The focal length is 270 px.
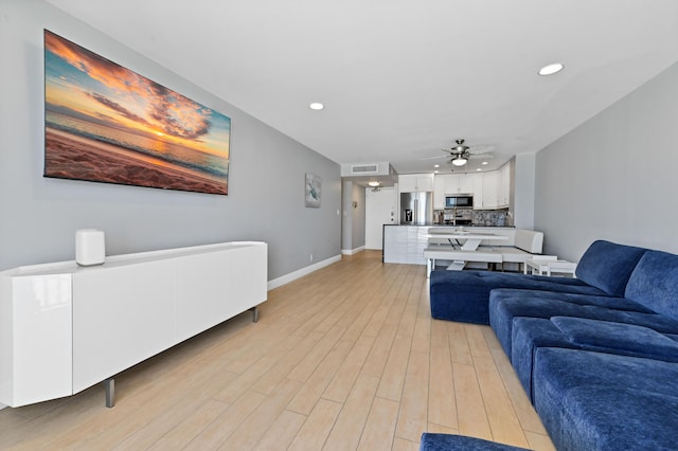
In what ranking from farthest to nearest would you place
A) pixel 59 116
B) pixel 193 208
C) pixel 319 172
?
pixel 319 172 > pixel 193 208 > pixel 59 116

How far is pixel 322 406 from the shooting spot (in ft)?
5.27

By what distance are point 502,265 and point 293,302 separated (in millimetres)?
4547

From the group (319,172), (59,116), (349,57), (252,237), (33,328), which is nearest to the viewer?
(33,328)

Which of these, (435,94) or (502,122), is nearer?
(435,94)

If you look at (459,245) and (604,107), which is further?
(459,245)

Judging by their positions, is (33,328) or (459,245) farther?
(459,245)

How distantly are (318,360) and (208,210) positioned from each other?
74.3 inches

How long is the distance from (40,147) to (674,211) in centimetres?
469

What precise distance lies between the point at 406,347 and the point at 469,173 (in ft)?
21.5

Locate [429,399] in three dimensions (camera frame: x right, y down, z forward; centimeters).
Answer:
(56, 107, 167)

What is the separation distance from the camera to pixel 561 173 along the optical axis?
423cm

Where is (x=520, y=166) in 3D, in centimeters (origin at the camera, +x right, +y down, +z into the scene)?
(366, -118, 544)

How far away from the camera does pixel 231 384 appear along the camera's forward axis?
1799 mm

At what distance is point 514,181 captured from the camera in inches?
222

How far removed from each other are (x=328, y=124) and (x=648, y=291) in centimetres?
358

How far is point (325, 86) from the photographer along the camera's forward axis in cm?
270

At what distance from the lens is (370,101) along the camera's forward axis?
3.04 m

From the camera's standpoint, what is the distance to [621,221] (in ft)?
9.51

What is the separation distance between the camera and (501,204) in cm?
675

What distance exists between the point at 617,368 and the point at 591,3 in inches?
81.0

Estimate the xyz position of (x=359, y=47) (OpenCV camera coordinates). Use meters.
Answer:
(0.16, -1.37, 2.07)

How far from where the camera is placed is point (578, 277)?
9.39ft
